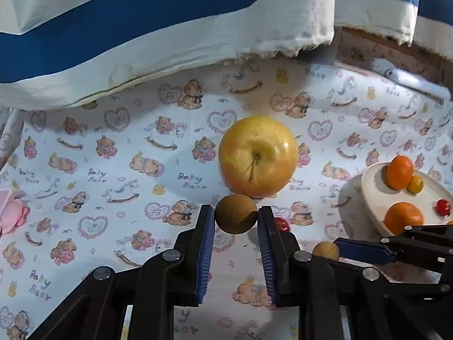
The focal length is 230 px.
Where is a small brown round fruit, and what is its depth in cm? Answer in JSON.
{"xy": [235, 214], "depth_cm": 11.6}
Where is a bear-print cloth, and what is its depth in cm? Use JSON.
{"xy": [104, 187], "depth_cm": 25.4}
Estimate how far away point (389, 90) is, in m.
0.266
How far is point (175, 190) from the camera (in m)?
0.265
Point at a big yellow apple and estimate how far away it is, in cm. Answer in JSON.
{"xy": [259, 161], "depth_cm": 23.2}
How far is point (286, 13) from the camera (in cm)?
14.2
